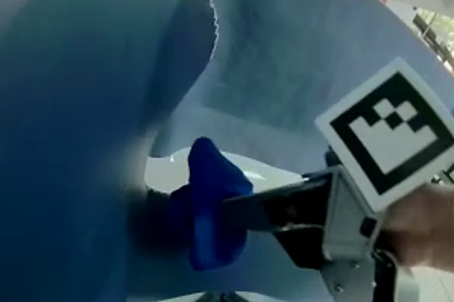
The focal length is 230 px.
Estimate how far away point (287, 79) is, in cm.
29.6
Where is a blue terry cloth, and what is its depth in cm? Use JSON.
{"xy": [216, 179], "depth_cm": 22.3}
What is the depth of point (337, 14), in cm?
22.9
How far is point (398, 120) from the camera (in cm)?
10.5
